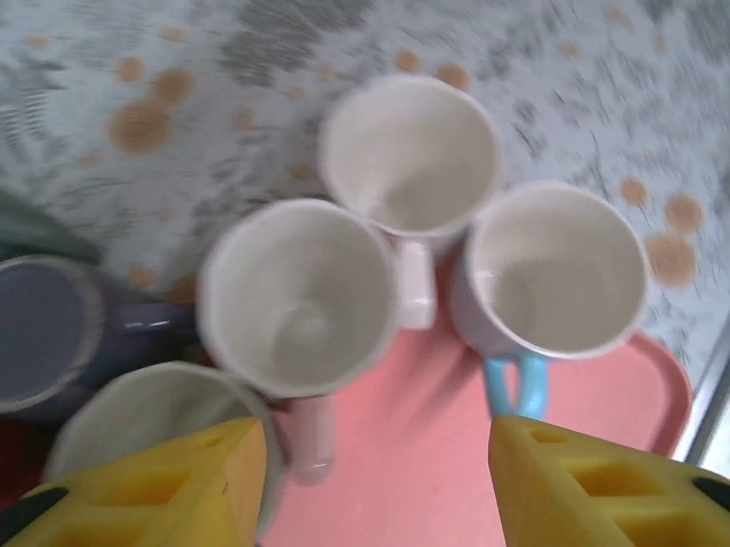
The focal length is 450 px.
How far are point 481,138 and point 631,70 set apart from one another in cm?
23.8

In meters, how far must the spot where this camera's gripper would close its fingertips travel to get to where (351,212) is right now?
0.117

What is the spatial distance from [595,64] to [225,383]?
1.227ft

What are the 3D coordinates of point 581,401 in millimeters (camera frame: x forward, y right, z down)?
(280, 135, 81)

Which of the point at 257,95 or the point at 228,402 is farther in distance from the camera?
the point at 257,95

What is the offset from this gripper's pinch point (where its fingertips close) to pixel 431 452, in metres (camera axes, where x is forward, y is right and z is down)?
(0.177, 0.037, 0.075)

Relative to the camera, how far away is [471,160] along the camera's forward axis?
22.5 cm

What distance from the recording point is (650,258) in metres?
0.313

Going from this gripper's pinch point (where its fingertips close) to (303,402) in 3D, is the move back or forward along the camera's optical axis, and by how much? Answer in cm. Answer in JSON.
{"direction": "forward", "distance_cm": 8.8}

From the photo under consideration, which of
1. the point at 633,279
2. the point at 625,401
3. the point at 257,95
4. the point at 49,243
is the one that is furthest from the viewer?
the point at 257,95

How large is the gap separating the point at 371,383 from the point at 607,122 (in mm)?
271

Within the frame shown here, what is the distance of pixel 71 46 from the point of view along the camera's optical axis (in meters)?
0.355

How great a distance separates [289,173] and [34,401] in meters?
0.206

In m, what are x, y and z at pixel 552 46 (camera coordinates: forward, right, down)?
(0.365, 0.152, -0.189)

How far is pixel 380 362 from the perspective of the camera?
285mm

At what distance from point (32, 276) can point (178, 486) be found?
0.649ft

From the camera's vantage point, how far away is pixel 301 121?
0.340 m

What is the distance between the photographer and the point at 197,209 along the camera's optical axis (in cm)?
31.8

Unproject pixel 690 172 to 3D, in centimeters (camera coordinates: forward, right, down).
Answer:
(33.4, 24.4, -7.7)

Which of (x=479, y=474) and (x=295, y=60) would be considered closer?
(x=479, y=474)

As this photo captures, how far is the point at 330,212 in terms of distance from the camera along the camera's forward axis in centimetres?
19.5

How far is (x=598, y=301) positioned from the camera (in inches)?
8.60

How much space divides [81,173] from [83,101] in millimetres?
63

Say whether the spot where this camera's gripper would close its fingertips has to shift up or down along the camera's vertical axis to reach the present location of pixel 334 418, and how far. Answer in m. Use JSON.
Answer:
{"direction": "down", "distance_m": 0.055}

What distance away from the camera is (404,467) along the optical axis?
0.879 feet

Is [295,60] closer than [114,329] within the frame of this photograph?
No

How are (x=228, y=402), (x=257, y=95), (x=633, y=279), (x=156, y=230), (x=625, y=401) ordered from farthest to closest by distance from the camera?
(x=257, y=95) > (x=156, y=230) > (x=625, y=401) > (x=633, y=279) > (x=228, y=402)
